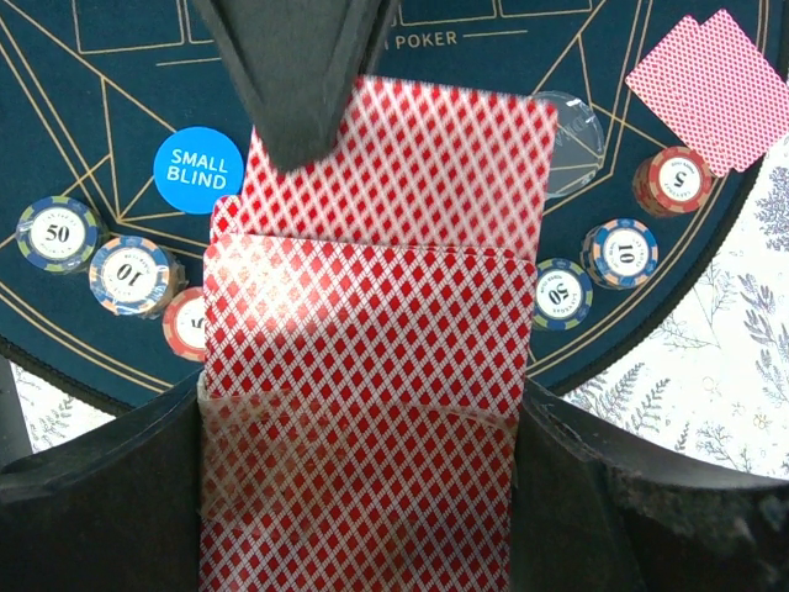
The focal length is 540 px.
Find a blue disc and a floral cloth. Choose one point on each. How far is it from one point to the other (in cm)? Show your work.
Blue disc: pixel (200, 165), depth ≈ 30.1 cm
Floral cloth: pixel (745, 387), depth ≈ 33.4 cm
Difference in the image plane ≈ 35.9 cm
Depth difference = 33.4 − 30.1 = 3.3 cm
Total distance = √(difference in the image plane² + depth difference²) = √(35.9² + 3.3²) = 36.1 cm
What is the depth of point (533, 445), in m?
0.093
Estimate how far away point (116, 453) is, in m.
0.073
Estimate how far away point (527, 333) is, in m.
0.105
